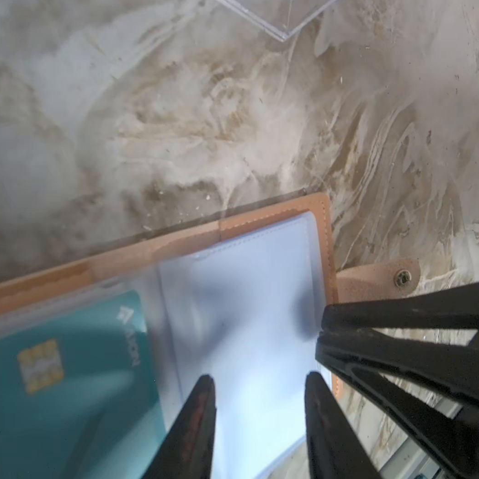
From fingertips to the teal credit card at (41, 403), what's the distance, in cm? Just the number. 5.8
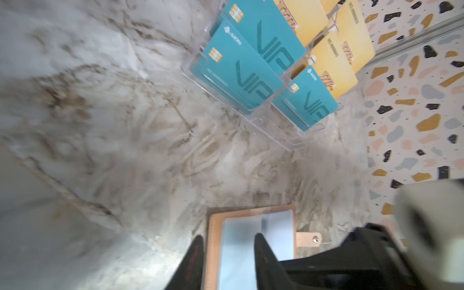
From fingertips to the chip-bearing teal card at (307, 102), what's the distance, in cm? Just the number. 19.4
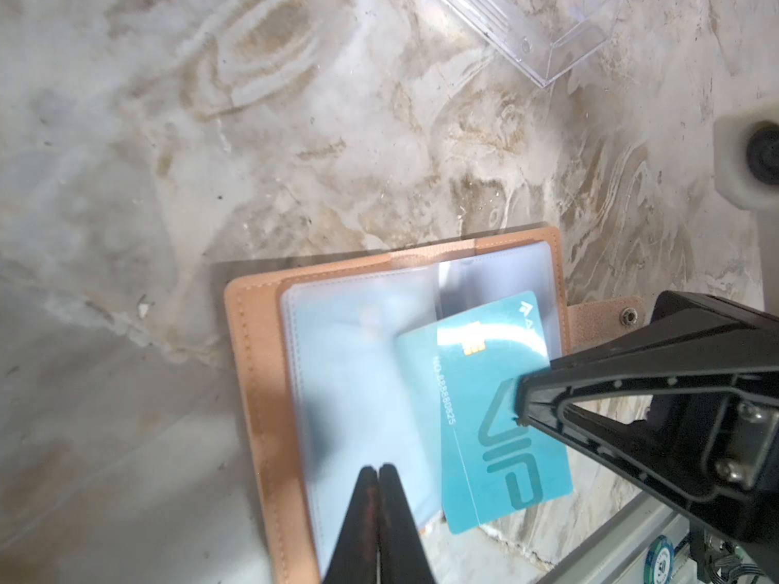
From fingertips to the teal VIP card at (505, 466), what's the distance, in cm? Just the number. 7.1
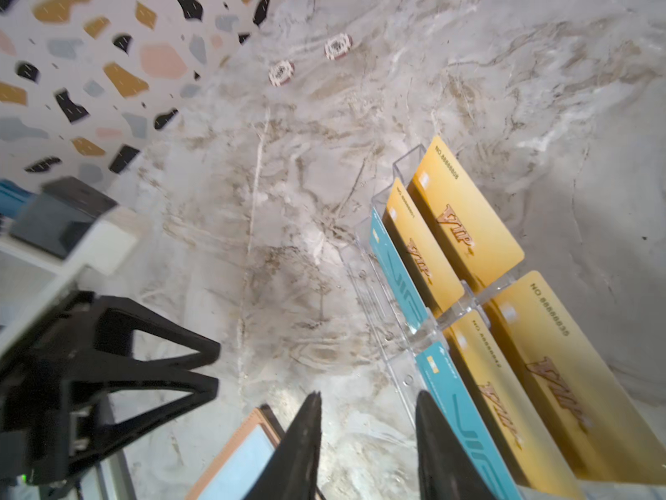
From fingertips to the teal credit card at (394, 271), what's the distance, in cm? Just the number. 12.2
